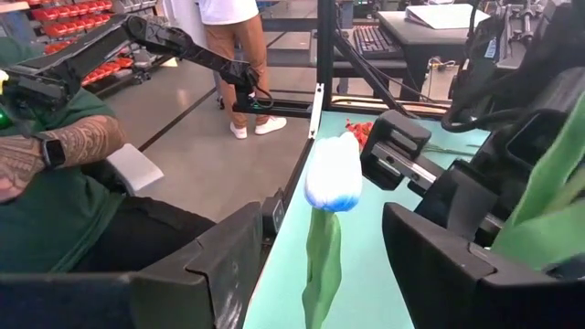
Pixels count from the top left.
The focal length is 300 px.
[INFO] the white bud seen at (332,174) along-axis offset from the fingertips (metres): 0.03
